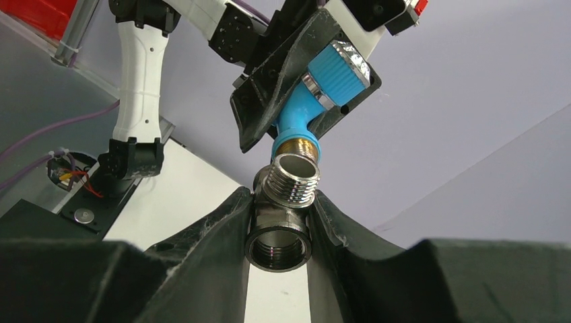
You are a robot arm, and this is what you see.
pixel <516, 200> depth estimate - 0.715 metres
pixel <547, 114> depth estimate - 0.766 metres
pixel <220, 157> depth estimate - 0.862 metres
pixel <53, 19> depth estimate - 0.657 metres
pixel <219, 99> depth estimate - 0.756 metres
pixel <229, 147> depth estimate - 0.841 metres
